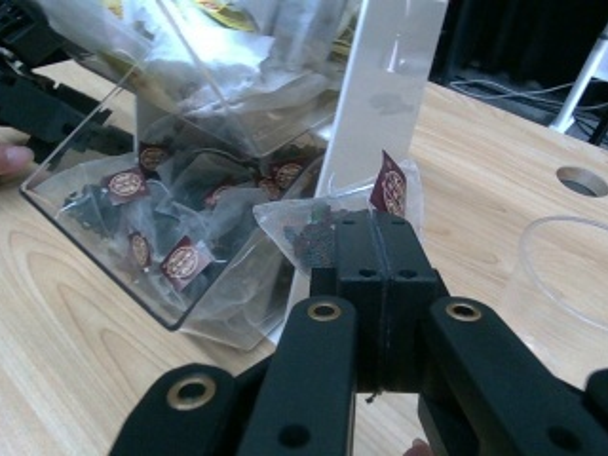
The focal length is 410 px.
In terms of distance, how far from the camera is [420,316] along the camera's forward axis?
0.257 feet

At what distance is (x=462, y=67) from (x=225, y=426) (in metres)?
2.375

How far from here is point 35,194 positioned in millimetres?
224

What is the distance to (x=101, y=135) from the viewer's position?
0.242 meters

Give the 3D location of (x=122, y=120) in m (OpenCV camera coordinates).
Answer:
(-0.106, -0.063, 0.249)

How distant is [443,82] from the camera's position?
168.3 centimetres

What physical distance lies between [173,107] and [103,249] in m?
0.098

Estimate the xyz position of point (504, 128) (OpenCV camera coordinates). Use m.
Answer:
(0.229, -0.114, 0.457)

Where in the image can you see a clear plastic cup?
[597, 285]

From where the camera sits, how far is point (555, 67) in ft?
6.196

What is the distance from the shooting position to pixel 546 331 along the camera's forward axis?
6.92 inches

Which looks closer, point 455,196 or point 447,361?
point 447,361

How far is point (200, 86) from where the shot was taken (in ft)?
0.479

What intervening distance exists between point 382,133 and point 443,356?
17.0 cm

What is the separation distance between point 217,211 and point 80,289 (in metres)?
0.142

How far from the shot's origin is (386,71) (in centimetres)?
18.7

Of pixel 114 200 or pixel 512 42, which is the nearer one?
pixel 114 200

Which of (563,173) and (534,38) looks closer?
(563,173)
